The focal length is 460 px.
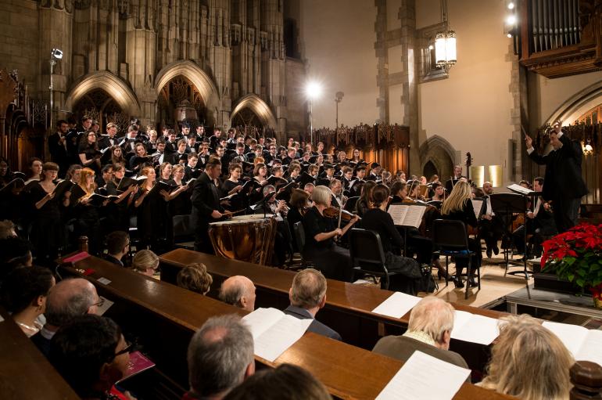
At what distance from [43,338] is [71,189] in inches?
175

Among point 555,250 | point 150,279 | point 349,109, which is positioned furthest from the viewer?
point 349,109

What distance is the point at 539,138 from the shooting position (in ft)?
39.3

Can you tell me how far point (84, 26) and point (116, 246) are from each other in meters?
11.2

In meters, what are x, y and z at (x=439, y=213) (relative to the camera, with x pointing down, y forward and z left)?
(0.21, 7.45, -2.23)

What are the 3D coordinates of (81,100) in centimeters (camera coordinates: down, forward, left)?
(-285, 1330, 630)

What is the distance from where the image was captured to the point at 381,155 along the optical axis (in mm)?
15586

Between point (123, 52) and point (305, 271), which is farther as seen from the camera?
point (123, 52)

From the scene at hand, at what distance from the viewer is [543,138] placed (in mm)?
11797

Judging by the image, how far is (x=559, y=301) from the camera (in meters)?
3.92

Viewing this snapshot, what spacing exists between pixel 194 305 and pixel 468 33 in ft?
45.4

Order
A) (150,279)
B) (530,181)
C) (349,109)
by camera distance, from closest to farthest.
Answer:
(150,279) < (530,181) < (349,109)

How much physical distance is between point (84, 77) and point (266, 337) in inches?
504

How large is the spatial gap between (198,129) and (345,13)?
335 inches

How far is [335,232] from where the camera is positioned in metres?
4.77

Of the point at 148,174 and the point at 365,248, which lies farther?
the point at 148,174

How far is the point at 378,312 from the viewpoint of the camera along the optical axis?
8.31ft

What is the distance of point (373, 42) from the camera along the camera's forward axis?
53.7 feet

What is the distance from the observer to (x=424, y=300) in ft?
6.68

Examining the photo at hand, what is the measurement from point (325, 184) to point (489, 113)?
688cm

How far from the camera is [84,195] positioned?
6.30 meters

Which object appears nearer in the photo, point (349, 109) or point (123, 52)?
point (123, 52)

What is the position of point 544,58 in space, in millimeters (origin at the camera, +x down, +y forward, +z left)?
(-3362, 11000, -5785)
